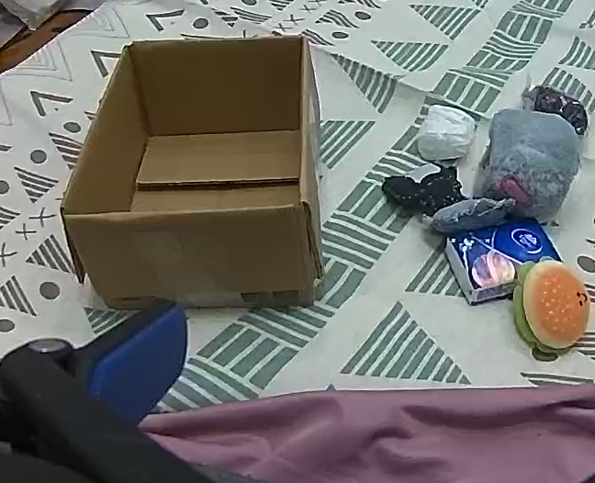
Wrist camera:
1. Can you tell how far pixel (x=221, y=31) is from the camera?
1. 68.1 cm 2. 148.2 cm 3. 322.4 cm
1
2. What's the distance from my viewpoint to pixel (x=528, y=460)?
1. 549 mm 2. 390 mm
2
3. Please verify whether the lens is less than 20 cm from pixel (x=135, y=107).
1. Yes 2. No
2
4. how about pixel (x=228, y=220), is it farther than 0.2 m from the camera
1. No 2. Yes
2
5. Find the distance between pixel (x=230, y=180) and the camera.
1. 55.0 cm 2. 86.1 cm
1
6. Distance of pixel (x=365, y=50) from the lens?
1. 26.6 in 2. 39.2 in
1
